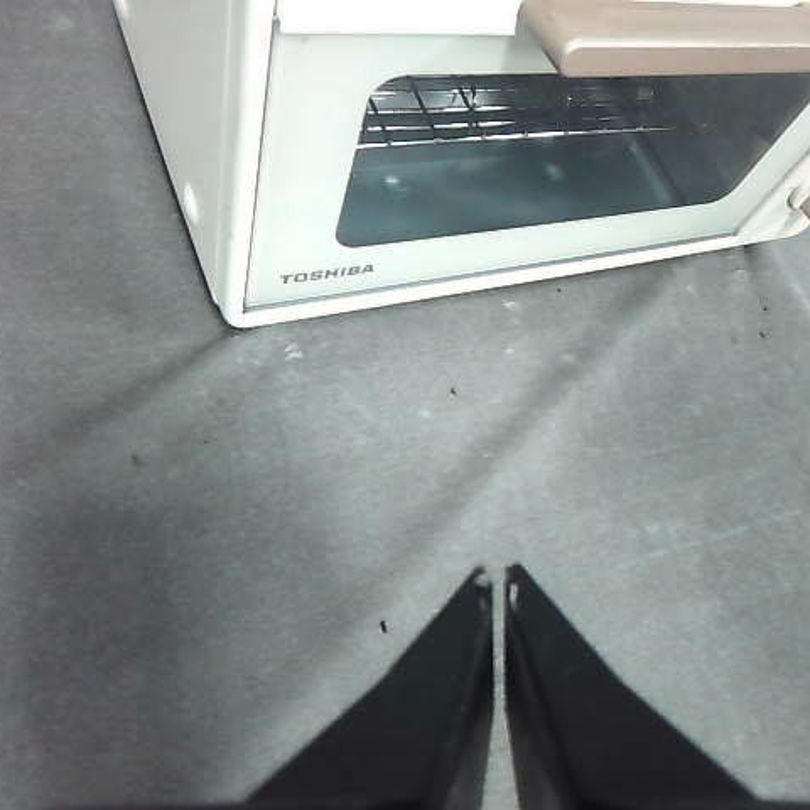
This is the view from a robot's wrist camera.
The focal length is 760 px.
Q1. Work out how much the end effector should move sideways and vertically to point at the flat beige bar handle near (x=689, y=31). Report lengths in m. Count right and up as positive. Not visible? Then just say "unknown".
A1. +0.06, +0.10

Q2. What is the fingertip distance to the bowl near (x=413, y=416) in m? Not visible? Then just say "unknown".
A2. unknown

